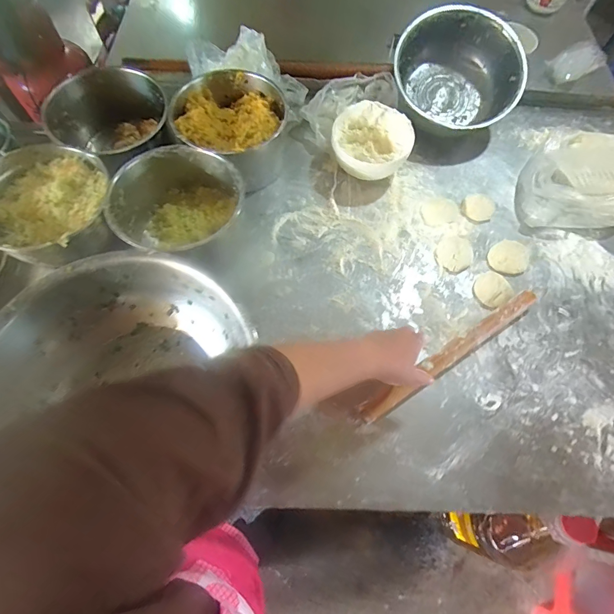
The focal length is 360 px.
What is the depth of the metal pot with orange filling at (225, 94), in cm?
71.7
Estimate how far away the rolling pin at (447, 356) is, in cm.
59.1
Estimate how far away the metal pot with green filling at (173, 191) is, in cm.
63.9
